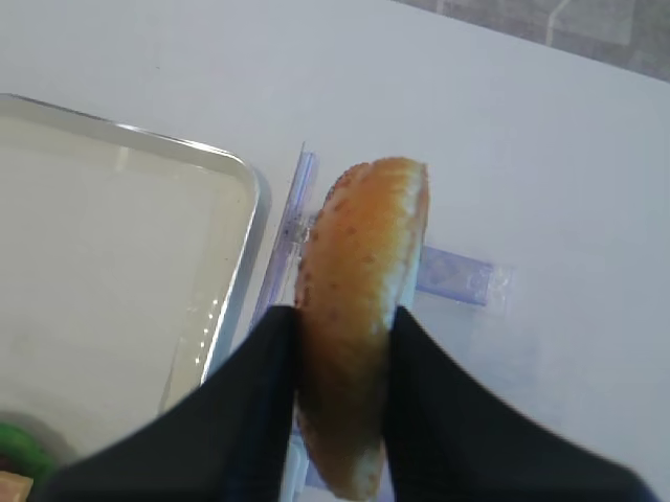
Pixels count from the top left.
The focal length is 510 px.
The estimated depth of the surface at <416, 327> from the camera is 105 mm.
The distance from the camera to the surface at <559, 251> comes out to 395 mm.
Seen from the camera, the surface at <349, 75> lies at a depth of 404 mm.
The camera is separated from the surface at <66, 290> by 360 mm.
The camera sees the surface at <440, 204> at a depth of 394 mm.
